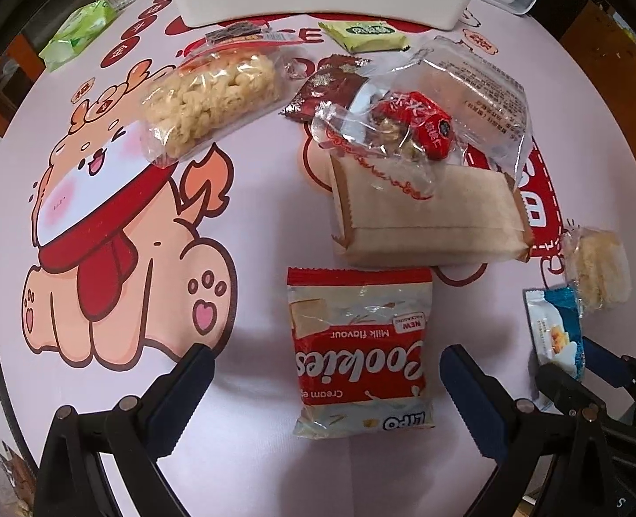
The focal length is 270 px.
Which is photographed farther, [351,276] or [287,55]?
[287,55]

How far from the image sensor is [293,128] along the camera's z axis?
15.1 cm

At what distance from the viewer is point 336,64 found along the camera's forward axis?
0.522ft

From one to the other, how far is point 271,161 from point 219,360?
0.360 ft

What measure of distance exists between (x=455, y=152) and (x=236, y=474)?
0.222m

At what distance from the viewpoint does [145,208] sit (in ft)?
0.448

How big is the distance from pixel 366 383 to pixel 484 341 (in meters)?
0.077

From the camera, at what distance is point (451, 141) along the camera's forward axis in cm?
12.1

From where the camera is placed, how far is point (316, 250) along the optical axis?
13.4 centimetres

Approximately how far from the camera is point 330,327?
113mm

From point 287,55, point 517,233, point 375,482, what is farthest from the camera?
point 287,55

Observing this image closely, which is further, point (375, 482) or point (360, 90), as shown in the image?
point (360, 90)

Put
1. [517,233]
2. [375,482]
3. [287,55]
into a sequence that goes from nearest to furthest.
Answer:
[375,482], [517,233], [287,55]

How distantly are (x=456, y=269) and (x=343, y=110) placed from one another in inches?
4.33

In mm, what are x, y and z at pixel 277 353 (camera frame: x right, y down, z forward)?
(-19, 45, 122)

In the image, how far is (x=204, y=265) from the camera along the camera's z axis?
5.13 inches

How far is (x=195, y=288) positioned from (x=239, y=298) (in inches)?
0.95

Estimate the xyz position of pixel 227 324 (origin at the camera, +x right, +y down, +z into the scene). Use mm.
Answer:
(-44, 32, 124)

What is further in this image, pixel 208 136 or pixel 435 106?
pixel 208 136

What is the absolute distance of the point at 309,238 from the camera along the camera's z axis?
0.135 meters

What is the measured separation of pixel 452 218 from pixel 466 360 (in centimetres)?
7.1

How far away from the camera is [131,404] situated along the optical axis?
0.060 m

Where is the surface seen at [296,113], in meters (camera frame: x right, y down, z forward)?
(-0.013, -0.086, 0.145)
